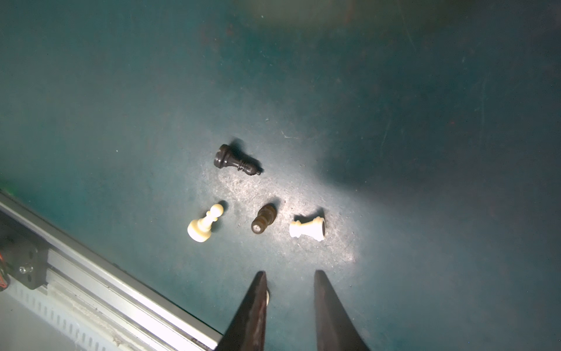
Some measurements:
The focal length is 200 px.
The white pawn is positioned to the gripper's left.
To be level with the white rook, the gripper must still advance 0.06 m.
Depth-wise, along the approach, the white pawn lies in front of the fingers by 0.08 m.
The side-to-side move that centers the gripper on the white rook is 0.02 m right.
